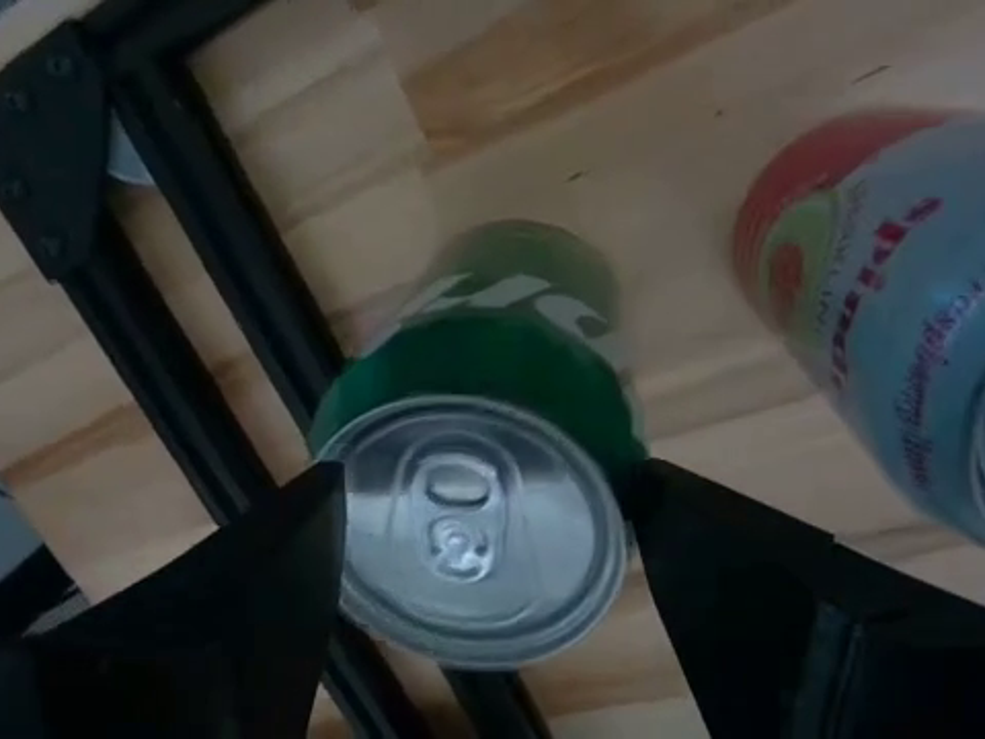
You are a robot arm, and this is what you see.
Where do I need to move, side to side and up and down, to be pointing at the green can near column 479, row 493 (cm)? Return JSON. Use signs: + is right and up. Answer: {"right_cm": -0.1, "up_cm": 0.0}
